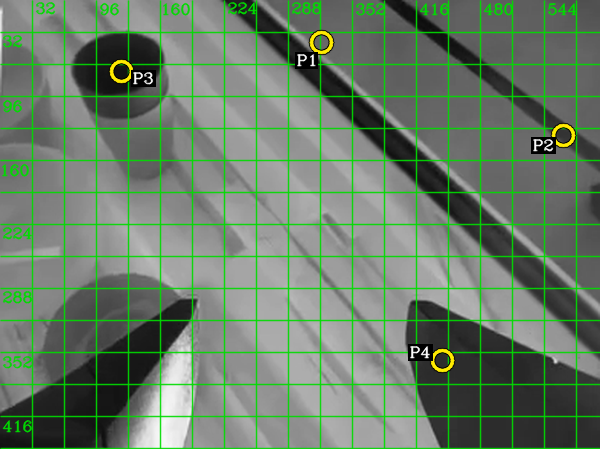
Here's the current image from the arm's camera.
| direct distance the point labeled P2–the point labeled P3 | 1.6 m |
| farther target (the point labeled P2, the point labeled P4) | the point labeled P2 |
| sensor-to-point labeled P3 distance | 0.4 m |
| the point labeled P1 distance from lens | 1.8 m |
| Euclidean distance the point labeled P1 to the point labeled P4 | 1.9 m |
